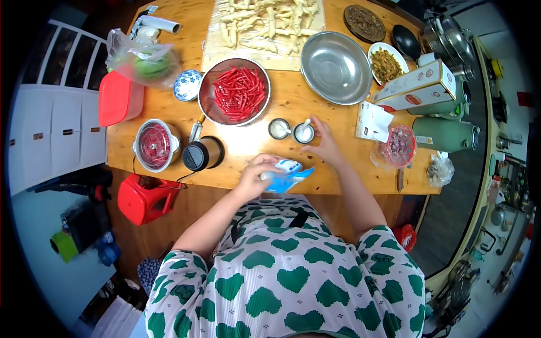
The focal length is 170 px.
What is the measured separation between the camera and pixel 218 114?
53.4 centimetres

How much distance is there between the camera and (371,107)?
20.22 inches

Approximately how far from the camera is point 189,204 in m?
1.372

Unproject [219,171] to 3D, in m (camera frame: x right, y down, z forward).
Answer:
(-0.195, 0.037, 0.589)

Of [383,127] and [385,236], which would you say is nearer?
[385,236]

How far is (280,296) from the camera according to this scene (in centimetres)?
18.3

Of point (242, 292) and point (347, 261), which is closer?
point (242, 292)

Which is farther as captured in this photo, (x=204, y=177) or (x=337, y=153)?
(x=204, y=177)

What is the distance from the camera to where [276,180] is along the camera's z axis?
42.8 centimetres

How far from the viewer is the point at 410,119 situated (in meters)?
0.567

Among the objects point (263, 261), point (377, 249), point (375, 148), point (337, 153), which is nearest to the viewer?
point (263, 261)

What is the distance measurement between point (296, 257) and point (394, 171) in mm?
591

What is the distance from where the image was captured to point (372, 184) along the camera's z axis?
612 mm

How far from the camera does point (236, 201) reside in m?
0.420

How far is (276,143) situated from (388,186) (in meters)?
0.505

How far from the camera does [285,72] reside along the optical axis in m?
0.536

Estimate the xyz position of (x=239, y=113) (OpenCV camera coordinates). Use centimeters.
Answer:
(-11.7, -15.2, 53.7)

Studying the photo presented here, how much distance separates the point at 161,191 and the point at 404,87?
4.803ft

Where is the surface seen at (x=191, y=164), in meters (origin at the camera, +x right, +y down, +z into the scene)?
(-0.230, 0.009, 0.439)

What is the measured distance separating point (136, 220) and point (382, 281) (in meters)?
1.418

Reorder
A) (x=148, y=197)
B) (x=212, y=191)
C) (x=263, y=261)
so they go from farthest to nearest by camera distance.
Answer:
(x=212, y=191), (x=148, y=197), (x=263, y=261)

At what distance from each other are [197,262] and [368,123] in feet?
2.070

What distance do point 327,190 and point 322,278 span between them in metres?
0.429
